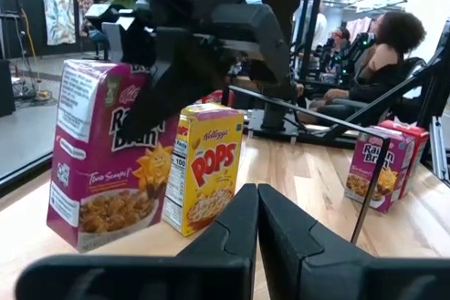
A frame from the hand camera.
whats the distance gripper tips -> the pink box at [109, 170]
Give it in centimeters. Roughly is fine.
13 centimeters
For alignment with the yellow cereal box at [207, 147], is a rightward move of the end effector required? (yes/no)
No
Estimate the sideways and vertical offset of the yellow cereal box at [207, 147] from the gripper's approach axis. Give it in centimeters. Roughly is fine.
4 centimeters to the left, then 4 centimeters down
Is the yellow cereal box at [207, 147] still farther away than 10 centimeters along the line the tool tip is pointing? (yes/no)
Yes
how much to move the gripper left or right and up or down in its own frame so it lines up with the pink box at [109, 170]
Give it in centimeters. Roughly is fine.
9 centimeters to the left, then 3 centimeters down
